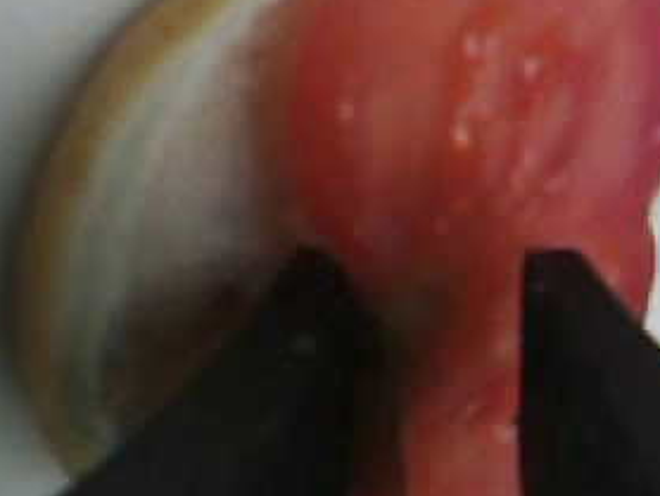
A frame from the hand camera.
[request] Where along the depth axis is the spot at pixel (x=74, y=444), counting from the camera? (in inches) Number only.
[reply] 5.0
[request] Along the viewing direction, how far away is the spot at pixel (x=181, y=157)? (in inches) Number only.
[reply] 4.5
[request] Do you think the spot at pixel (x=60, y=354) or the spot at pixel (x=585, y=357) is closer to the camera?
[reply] spot at pixel (x=585, y=357)
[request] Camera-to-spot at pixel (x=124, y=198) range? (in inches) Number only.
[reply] 4.5
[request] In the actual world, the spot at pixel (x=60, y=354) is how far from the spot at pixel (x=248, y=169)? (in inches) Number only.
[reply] 1.0
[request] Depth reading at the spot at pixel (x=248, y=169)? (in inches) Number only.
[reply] 4.7
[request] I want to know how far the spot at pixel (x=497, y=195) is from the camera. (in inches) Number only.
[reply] 4.5
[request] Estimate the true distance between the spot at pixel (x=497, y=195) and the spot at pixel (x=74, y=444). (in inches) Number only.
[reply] 2.0
